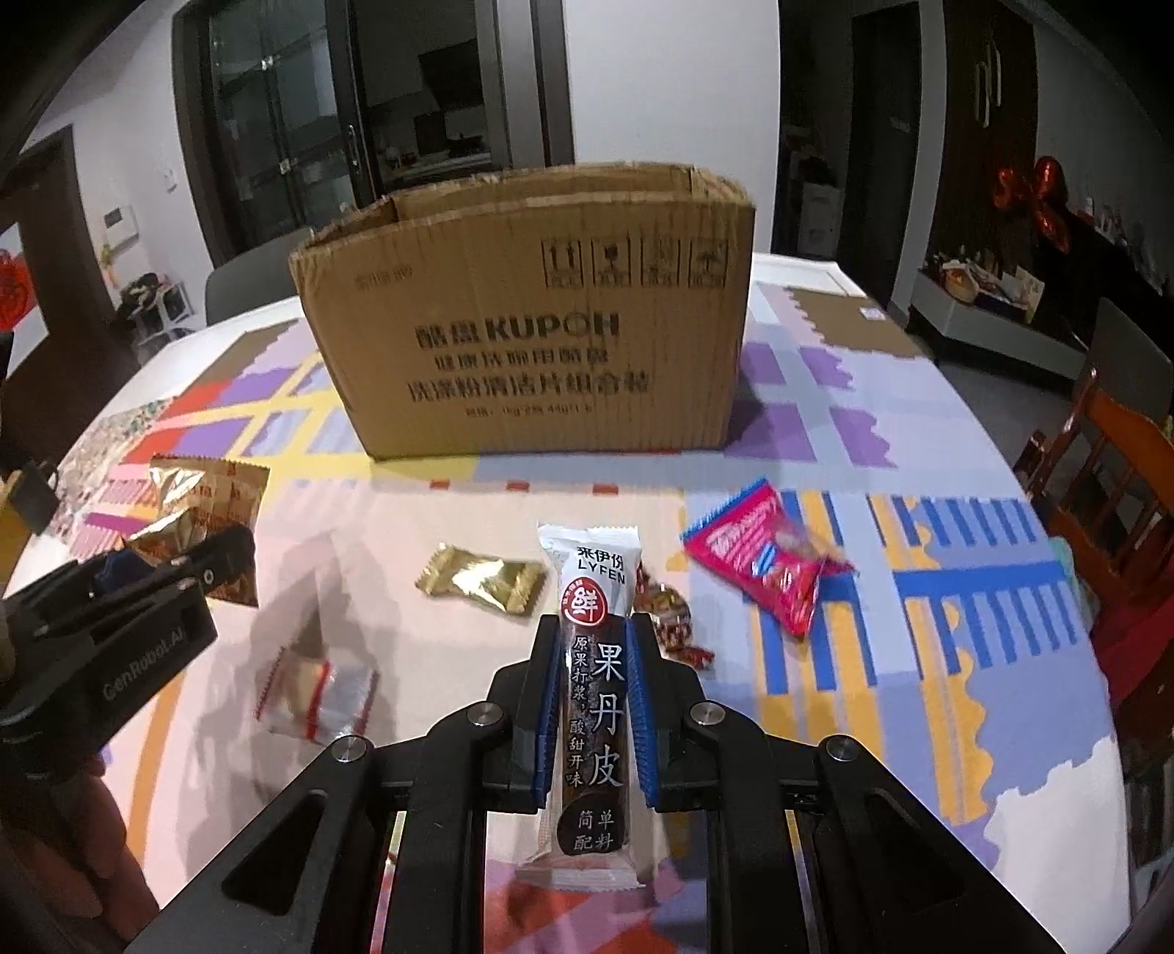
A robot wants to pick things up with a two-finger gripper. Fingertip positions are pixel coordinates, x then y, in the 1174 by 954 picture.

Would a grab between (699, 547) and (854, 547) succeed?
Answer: No

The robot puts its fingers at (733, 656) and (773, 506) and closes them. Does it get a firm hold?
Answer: No

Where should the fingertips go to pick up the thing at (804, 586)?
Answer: [[695, 514], [823, 638]]

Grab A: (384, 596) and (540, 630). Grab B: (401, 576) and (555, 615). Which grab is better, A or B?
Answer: B

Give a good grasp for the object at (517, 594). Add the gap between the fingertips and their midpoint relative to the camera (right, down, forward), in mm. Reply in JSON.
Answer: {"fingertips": [[458, 621], [496, 545]], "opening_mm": 46, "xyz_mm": [-56, 37, 213]}

